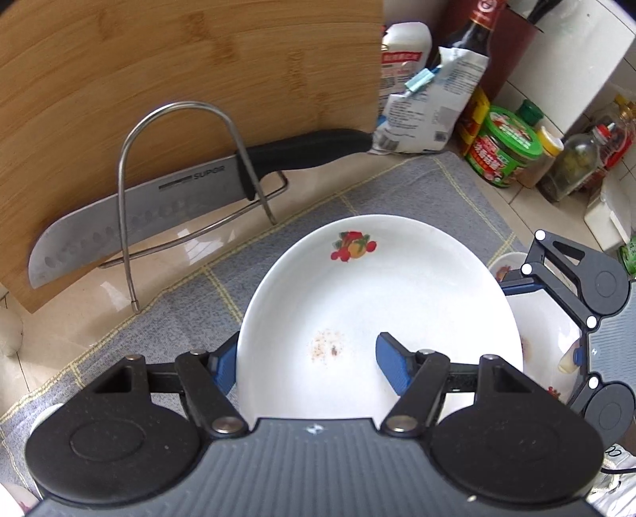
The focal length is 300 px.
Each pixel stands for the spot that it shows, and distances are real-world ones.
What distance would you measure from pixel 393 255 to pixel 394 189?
16.6 cm

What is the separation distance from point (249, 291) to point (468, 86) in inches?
12.94

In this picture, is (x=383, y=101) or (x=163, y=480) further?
(x=383, y=101)

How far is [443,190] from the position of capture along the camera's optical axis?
329 millimetres

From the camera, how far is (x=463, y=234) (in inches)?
12.01

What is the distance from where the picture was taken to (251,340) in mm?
129

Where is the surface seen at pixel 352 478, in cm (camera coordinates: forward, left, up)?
(4.5, -0.7, -4.0)

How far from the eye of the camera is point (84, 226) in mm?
142

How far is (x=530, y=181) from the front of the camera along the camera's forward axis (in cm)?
37.2

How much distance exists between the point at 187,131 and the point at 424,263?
16.8 centimetres

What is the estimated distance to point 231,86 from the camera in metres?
0.161

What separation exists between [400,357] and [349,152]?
188 millimetres

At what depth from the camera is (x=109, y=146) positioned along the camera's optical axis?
132 mm

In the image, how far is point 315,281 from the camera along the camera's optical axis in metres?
0.159

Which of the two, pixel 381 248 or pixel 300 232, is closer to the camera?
pixel 381 248

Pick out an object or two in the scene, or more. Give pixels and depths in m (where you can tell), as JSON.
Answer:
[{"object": "knife", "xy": [159, 203], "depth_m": 0.172}, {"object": "bamboo cutting board", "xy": [179, 80], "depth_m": 0.137}, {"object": "wire rack", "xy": [131, 223]}, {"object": "clipped bag", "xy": [429, 103], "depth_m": 0.282}]

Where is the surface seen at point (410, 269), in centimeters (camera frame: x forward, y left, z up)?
(17.5, -5.8, -0.2)

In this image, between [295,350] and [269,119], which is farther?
[269,119]
